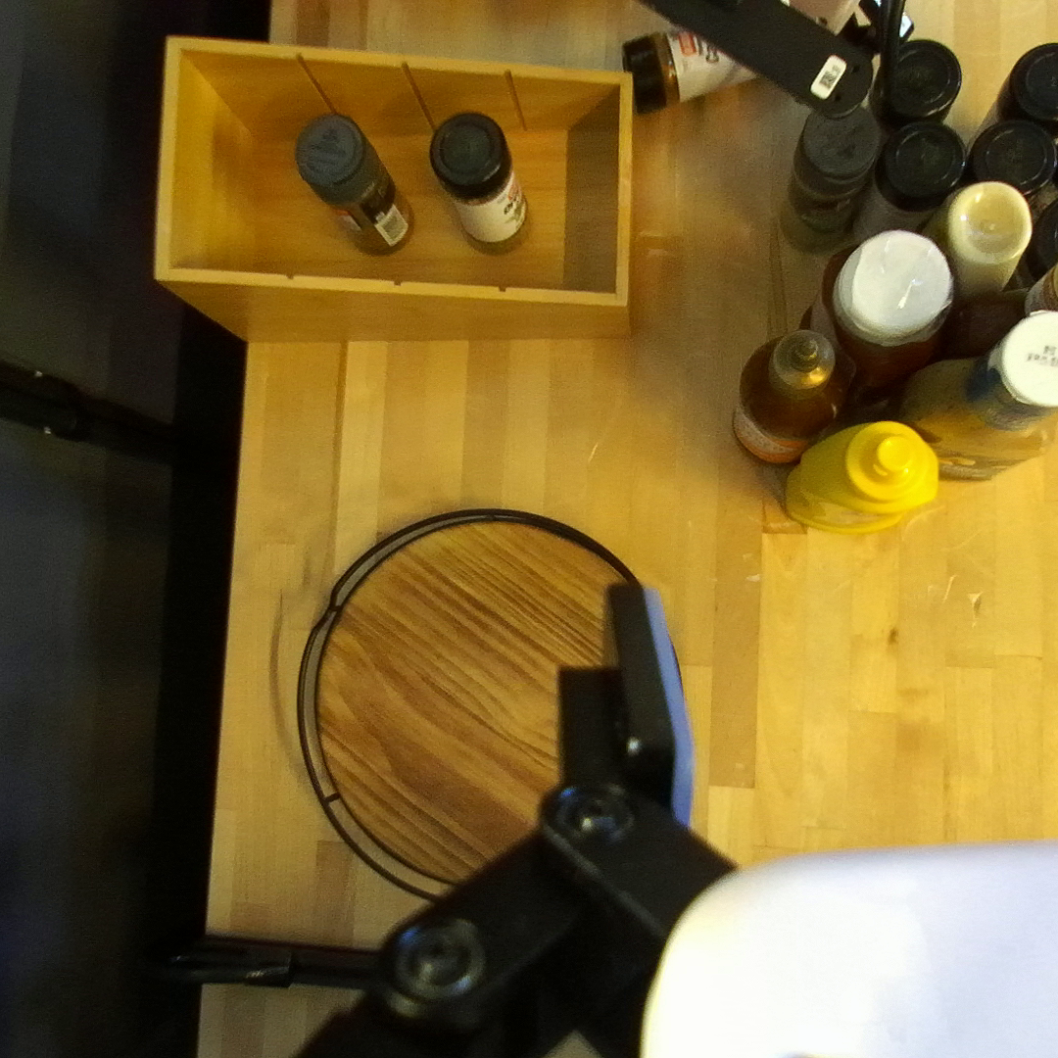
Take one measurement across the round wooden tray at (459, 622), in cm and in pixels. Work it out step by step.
Physical size: about 24.0 cm
Edges: (369, 862), (514, 512)
Apparent size = sqrt((514 - 369)^2 + (862 - 512)^2) = 379 px
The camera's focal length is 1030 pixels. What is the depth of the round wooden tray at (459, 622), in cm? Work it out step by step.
Distance = focal length * physical size / apparent size = 1030 * 24.0 / 379 = 65.2 cm
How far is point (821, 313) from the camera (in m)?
0.60
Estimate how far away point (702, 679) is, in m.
0.65
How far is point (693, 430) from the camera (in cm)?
66.8
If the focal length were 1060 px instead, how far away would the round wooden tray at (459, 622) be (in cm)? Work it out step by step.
Distance = focal length * physical size / apparent size = 1060 * 24.0 / 379 = 67.1 cm
